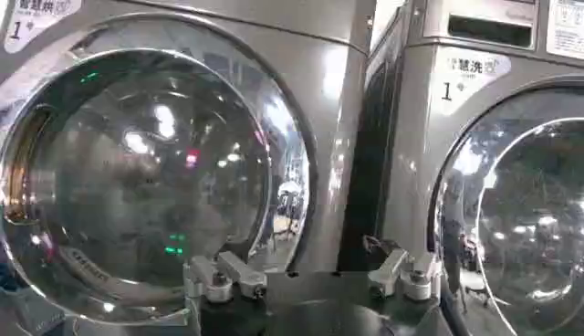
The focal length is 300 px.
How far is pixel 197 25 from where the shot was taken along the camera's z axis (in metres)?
0.538

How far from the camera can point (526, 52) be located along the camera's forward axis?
21.94 inches

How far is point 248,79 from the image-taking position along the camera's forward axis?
52.1 centimetres

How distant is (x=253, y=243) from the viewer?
1.714ft

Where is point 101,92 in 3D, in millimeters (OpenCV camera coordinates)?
(-349, -146, 539)

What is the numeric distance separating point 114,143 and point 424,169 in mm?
572

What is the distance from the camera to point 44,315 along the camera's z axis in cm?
50.3

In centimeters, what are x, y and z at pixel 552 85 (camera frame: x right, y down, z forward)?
(47.8, -16.4, 55.6)

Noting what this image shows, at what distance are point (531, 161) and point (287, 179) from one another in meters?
0.474

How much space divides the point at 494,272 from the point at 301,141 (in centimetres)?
43.3

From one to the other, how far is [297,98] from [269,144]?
107 millimetres

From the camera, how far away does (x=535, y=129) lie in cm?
55.7

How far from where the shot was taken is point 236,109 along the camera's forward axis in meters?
0.536

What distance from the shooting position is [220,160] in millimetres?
568

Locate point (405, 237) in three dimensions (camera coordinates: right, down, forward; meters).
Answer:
(0.197, 0.114, 0.541)

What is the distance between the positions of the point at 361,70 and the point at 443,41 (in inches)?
6.16

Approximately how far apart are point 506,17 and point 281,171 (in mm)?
511

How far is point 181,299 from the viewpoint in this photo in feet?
1.747
